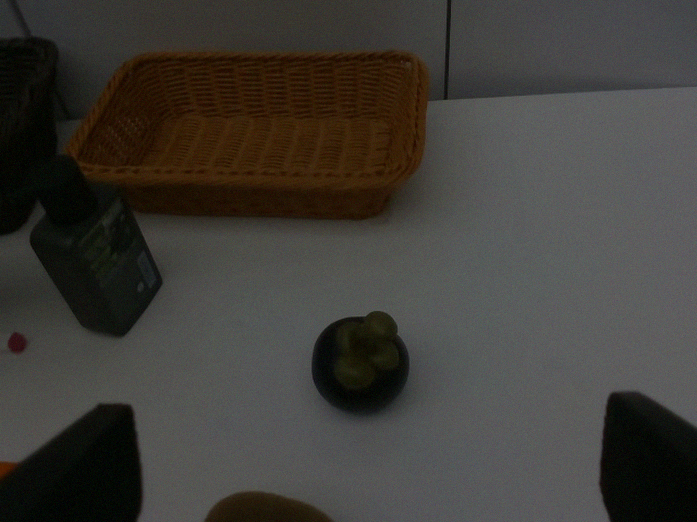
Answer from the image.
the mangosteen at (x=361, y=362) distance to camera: 40.4 cm
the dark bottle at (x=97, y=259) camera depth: 44.5 cm
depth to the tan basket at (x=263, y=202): 55.9 cm
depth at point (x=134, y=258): 48.5 cm
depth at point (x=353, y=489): 39.9 cm
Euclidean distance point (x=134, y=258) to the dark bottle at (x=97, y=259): 4.2 cm
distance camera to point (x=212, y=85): 68.0 cm
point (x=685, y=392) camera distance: 42.7 cm
